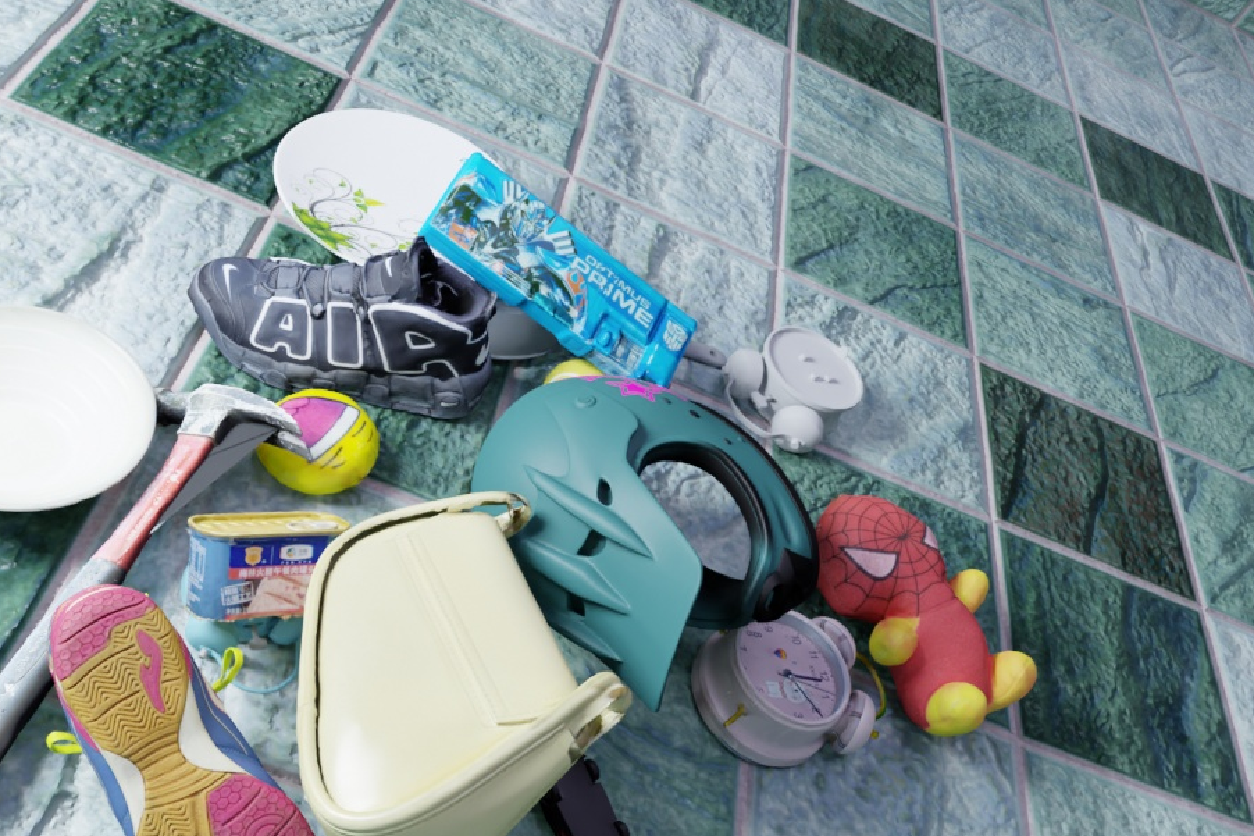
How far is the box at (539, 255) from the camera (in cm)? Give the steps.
Opposite edges: (444, 191), (674, 371)
True span: about 24.9 cm
Span in pixels = sqrt((674 - 444)^2 + (371 - 191)^2) = 292 px
Focal length: about 1280 px
Depth = focal length * true span / span in pixels = 1280 * 24.9 / 292 = 109.2 cm
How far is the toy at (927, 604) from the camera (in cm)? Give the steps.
Opposite edges: (841, 495), (995, 711)
True span: about 22.0 cm
Span in pixels = sqrt((995 - 841)^2 + (711 - 495)^2) = 265 px
Depth = focal length * true span / span in pixels = 1280 * 22.0 / 265 = 106.3 cm
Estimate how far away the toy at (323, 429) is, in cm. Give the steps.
Opposite edges: (257, 448), (379, 447)
True span: about 9.3 cm
Span in pixels = sqrt((379 - 257)^2 + (448 - 447)^2) = 122 px
Depth = focal length * true span / span in pixels = 1280 * 9.3 / 122 = 97.6 cm
